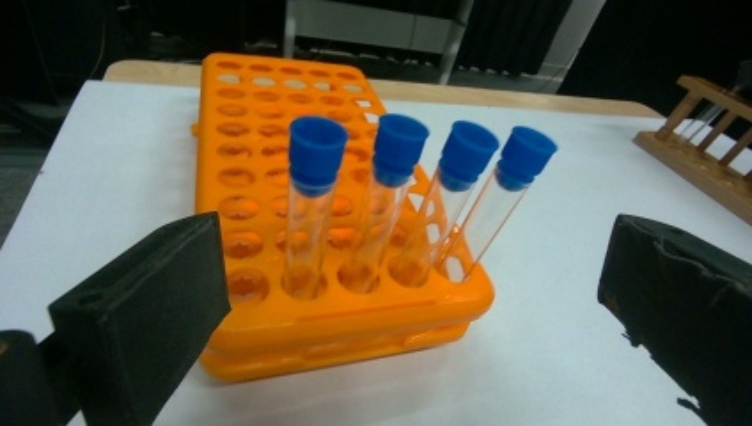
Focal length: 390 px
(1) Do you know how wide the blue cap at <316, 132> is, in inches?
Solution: 0.6 inches.
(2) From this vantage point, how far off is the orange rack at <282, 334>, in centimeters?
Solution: 14.0 centimeters.
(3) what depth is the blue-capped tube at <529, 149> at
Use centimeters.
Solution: 12.8 centimeters.
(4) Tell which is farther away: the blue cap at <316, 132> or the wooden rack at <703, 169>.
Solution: The wooden rack.
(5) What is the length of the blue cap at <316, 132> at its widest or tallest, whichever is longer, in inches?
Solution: 0.9 inches.
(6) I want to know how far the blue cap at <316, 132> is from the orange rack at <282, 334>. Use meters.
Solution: 0.075 meters.
